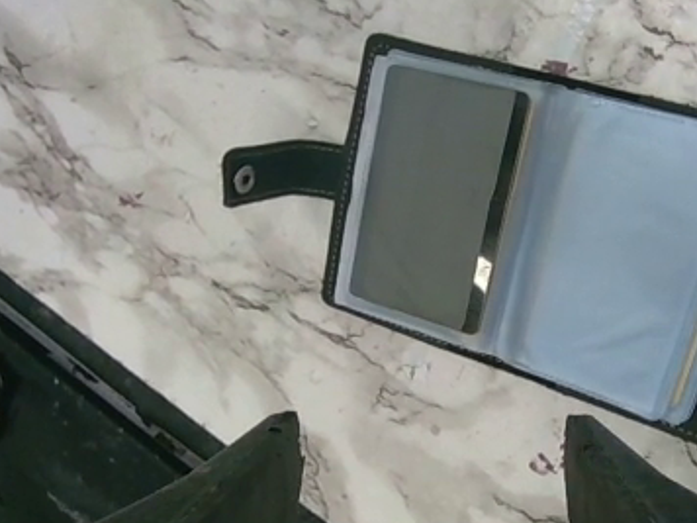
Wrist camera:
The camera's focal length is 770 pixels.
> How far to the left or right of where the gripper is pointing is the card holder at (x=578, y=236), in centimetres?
4.5 centimetres to the right, approximately.
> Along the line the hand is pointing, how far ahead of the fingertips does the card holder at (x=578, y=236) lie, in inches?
4.1 inches.
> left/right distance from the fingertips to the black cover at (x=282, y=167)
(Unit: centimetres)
Close to 5.8 centimetres to the left.
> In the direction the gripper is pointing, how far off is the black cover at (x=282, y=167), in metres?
The black cover at (x=282, y=167): 0.146 metres.
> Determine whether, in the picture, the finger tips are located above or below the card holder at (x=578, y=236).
The finger tips appear below the card holder at (x=578, y=236) in the picture.
